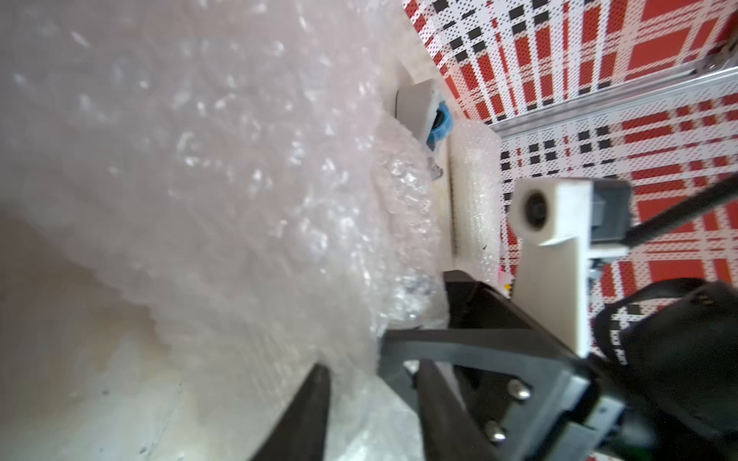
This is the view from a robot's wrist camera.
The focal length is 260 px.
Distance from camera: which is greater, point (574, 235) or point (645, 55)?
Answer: point (645, 55)
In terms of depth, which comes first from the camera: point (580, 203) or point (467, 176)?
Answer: point (580, 203)
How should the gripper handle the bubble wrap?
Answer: Pinch it gently by an edge and lift slowly, so the bubbles don't pop and the sheet doesn't tear.
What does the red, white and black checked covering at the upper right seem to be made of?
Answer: Woven fabric
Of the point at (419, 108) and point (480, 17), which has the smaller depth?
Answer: the point at (419, 108)
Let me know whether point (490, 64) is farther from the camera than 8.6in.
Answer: yep
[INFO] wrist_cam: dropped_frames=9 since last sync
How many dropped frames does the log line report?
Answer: The log line reports 9 dropped frames.
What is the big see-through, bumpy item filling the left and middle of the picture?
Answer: It is a sheet of bubble wrap.
